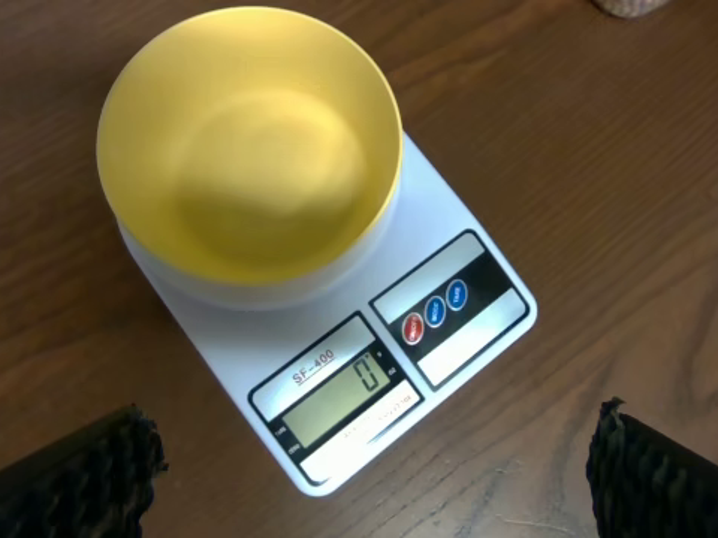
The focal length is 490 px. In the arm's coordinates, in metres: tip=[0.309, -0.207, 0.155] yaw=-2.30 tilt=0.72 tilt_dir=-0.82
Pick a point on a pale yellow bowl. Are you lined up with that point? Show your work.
Pale yellow bowl: at (250, 133)
Going straight down, the gripper lands at: (352, 416)
Offset right in the image ~ -0.053 m
Offset up in the image ~ 0.132 m
Image right, in the arm's axes = (cos(yaw), sin(yaw)) = (cos(-2.30), sin(-2.30)) = (-0.666, -0.746)
Image up, in the arm's axes = (-sin(yaw), cos(yaw)) = (0.746, -0.666)
Move = offset right * image right + offset up * image up = -0.053 * (-0.666, -0.746) + 0.132 * (0.746, -0.666) = (0.134, -0.048) m
New position = tip + move = (0.309, -0.207) + (0.134, -0.048) = (0.443, -0.255) m
Distance to move = sqrt(0.134**2 + (-0.048)**2) = 0.142 m
Lined up (within 0.02 m)? 0.142 >= 0.02, so no
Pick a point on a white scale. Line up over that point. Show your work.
White scale: at (337, 366)
Going straight down, the gripper lands at: (352, 416)
Offset right in the image ~ -0.009 m
Offset up in the image ~ 0.023 m
Image right, in the arm's axes = (cos(yaw), sin(yaw)) = (cos(-2.30), sin(-2.30)) = (-0.666, -0.746)
Image up, in the arm's axes = (-sin(yaw), cos(yaw)) = (0.746, -0.666)
Move = offset right * image right + offset up * image up = -0.009 * (-0.666, -0.746) + 0.023 * (0.746, -0.666) = (0.023, -0.009) m
New position = tip + move = (0.309, -0.207) + (0.023, -0.009) = (0.332, -0.216) m
Distance to move = sqrt(0.023**2 + (-0.009)**2) = 0.025 m
Lined up to begin with (within 0.02 m)? 0.025 >= 0.02, so no
